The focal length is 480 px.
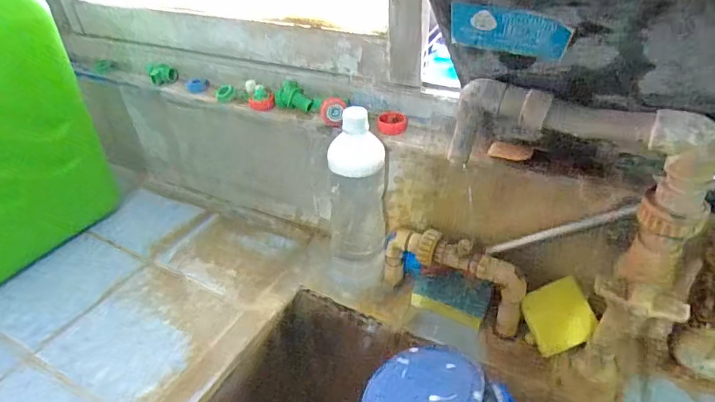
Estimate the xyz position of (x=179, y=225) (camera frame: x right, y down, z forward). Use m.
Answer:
(-0.319, 0.045, 0.853)

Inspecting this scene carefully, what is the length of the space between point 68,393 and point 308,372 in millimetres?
354

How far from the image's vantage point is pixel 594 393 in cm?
55.5

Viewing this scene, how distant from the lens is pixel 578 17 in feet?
1.019

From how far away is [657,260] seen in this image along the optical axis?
16.73 inches

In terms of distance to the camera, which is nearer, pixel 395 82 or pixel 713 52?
pixel 713 52

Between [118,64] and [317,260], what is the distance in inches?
23.42

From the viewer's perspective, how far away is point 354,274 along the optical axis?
0.733 meters

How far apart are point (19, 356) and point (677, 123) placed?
2.639ft

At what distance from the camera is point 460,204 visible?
0.640 m

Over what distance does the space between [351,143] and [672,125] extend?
344 mm

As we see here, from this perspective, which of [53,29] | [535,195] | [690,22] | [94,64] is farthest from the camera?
[94,64]

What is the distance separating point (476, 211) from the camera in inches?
25.12

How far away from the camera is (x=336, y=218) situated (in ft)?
2.200

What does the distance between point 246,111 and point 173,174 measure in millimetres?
334

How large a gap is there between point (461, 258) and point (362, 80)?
294 mm

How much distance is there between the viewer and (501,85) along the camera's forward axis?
1.385ft

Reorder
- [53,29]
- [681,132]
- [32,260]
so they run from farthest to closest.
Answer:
[32,260] → [53,29] → [681,132]

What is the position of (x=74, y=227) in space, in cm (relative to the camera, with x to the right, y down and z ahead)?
(-50.0, 4.8, 84.2)

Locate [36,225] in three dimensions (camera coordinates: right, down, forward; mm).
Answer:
(-526, 41, 781)

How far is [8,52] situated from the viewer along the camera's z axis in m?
0.645

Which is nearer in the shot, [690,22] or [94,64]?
[690,22]

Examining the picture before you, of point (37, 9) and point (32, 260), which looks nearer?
point (37, 9)
